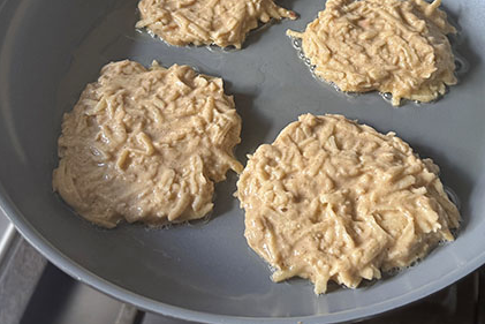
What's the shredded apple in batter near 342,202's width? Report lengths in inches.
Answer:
4.1 in
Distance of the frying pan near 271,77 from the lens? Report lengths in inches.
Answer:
20.5 in
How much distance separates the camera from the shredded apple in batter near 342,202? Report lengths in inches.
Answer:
18.2 in
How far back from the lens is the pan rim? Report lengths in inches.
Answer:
16.1 in
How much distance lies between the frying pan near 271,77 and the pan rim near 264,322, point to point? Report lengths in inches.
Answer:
6.0 in
